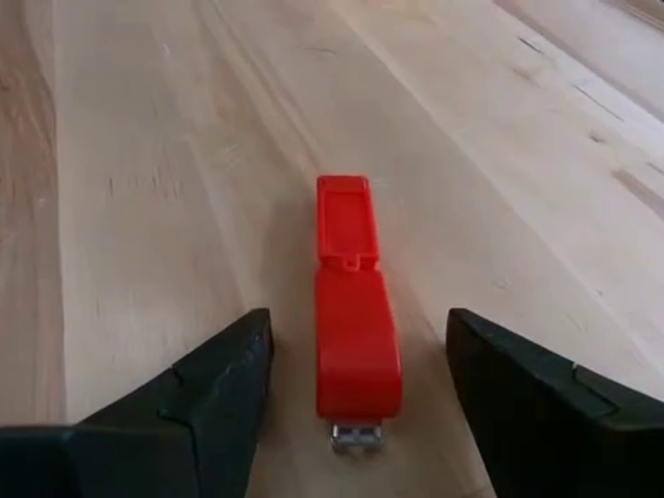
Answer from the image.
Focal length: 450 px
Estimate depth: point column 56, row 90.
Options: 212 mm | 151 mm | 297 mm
151 mm
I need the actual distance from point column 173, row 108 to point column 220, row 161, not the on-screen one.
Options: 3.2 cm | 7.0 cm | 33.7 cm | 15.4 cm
3.2 cm
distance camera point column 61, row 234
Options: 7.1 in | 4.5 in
4.5 in
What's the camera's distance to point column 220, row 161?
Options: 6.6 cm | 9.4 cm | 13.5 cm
13.5 cm
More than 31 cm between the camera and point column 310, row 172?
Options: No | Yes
No
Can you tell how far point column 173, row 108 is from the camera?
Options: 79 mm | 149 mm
149 mm
